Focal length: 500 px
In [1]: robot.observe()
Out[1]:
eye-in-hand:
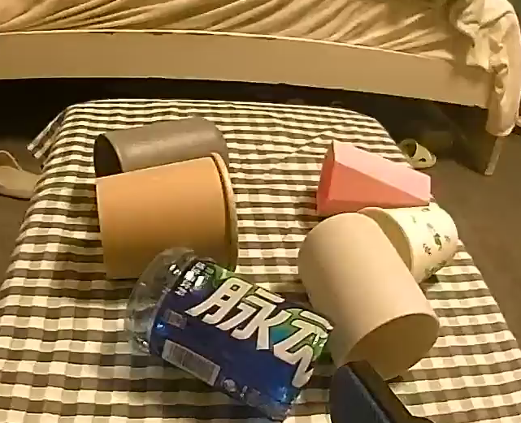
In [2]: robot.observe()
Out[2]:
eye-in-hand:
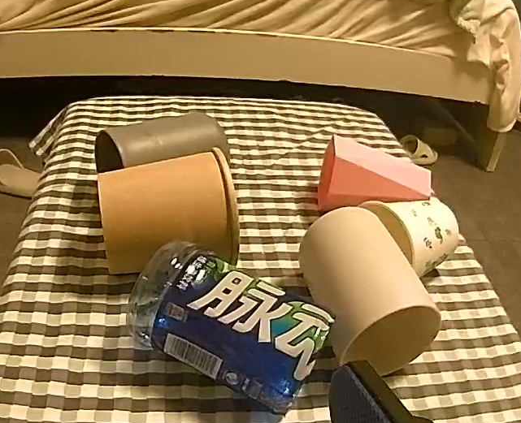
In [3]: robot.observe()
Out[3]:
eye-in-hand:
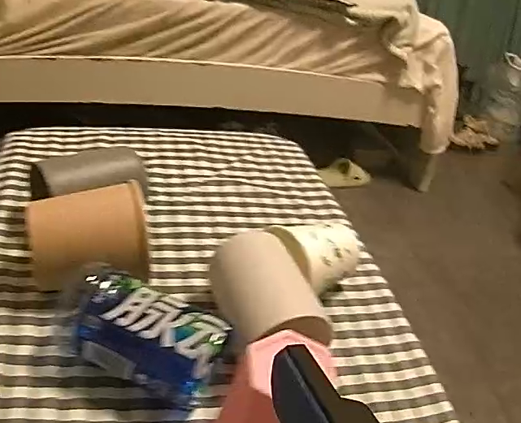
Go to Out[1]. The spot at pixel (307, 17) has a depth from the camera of 51.8 inches.
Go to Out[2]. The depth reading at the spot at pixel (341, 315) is 11.7 inches.
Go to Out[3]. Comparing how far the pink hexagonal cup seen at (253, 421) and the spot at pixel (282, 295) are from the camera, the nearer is the pink hexagonal cup seen at (253, 421).
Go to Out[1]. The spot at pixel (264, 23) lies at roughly 51.4 inches from the camera.
